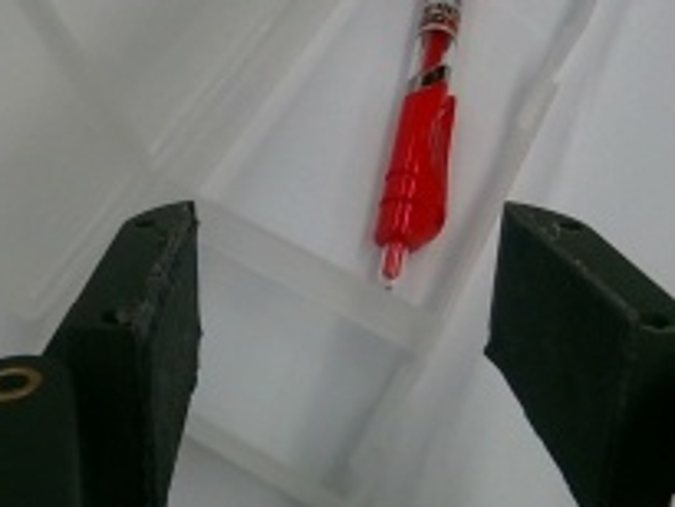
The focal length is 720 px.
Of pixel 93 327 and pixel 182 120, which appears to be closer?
pixel 93 327

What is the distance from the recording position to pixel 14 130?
0.132 m

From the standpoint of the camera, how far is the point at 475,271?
7.12 inches

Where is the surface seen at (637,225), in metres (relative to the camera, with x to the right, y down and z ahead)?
(0.077, -0.008, 0.191)

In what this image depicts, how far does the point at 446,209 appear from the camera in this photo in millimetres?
183

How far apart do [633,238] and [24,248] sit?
14.8 centimetres

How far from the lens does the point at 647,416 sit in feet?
0.251

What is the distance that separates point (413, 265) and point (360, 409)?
39 millimetres

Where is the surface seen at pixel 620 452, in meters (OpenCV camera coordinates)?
(0.029, 0.021, 0.078)

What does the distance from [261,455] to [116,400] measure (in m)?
0.086

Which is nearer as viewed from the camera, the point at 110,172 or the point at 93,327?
the point at 93,327

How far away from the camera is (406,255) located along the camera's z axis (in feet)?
0.586

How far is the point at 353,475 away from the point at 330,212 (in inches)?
2.55

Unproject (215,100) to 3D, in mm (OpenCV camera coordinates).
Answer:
(-34, -43, 197)

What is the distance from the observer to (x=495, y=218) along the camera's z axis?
0.185 meters

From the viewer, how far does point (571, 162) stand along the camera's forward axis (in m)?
0.198

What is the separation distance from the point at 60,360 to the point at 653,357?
2.34 inches

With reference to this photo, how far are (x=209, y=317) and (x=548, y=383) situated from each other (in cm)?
9.5

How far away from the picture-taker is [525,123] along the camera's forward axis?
200 millimetres

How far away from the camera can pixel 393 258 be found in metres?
0.176

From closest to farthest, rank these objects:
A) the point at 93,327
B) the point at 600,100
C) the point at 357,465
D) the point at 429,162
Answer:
1. the point at 93,327
2. the point at 357,465
3. the point at 429,162
4. the point at 600,100

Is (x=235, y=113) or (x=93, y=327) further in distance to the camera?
(x=235, y=113)

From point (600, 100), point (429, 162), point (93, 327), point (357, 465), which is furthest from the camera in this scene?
point (600, 100)
